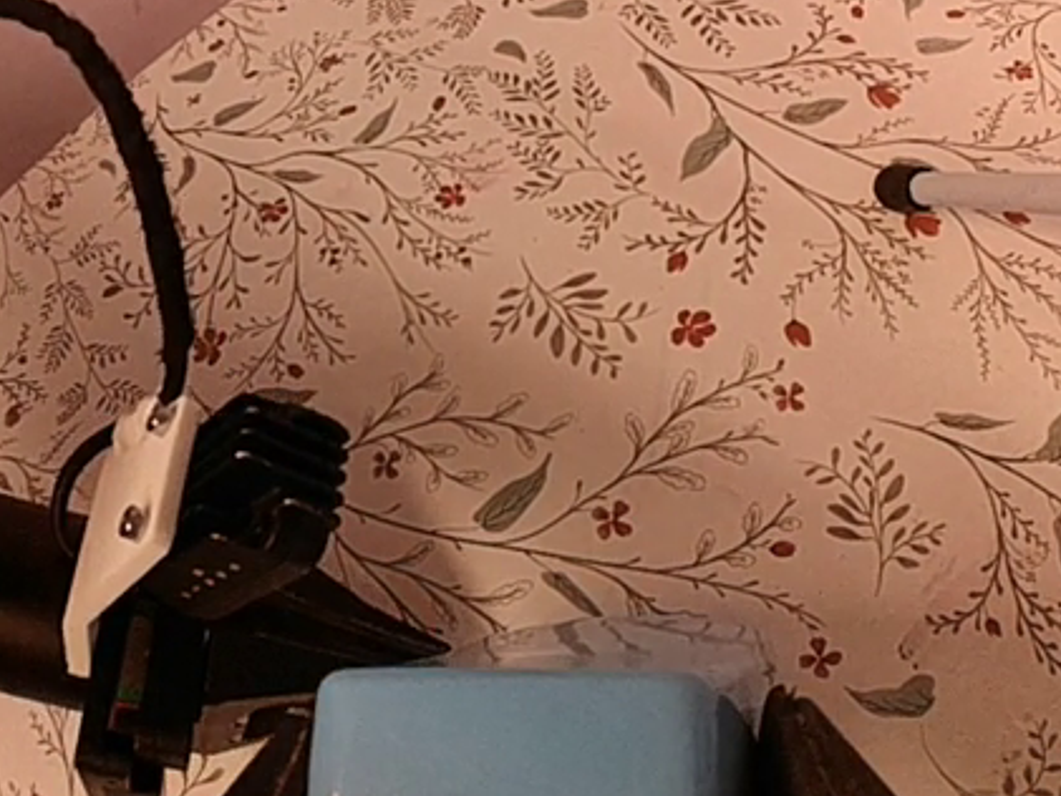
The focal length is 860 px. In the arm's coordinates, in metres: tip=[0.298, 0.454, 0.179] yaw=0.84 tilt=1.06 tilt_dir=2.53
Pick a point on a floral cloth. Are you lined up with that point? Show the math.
Floral cloth: at (522, 157)
Going straight down, the gripper lands at: (551, 748)
Error right in the image ≈ -0.041 m
Error up in the image ≈ 0.265 m
Image right, in the arm's axes = (cos(yaw), sin(yaw)) = (cos(0.84), sin(0.84)) = (0.667, 0.745)
Image up, in the arm's axes = (-sin(yaw), cos(yaw)) = (-0.745, 0.667)
Move = error right * image right + error up * image up = -0.041 * (0.667, 0.745) + 0.265 * (-0.745, 0.667) = (-0.225, 0.146) m
New position = tip + move = (0.298, 0.454) + (-0.225, 0.146) = (0.073, 0.600) m
Distance to move = sqrt((-0.225)^2 + 0.146^2) = 0.268 m
Lined up (within 0.02 m)? 0.268 >= 0.02, so no
